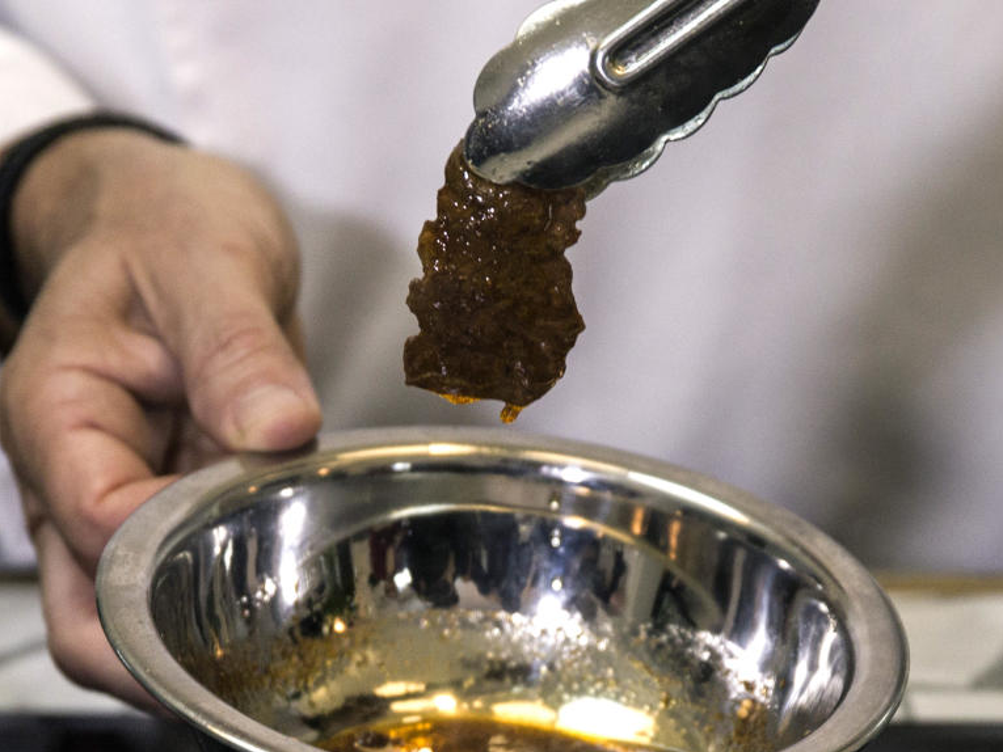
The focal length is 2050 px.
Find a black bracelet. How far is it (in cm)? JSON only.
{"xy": [5, 195], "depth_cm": 61.8}
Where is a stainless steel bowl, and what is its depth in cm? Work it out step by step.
Pixel: (504, 645)
Edge pixels: (104, 612), (897, 697)
Size in the image = sqrt((897 - 104)^2 + (697 - 612)^2) = 798 px
Physical size: about 18.9 cm
Depth = focal length * physical size / size in the image = 2050 * 18.9 / 798 = 48.6 cm
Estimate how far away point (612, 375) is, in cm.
65.1
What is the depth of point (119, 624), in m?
0.42
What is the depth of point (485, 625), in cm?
50.9
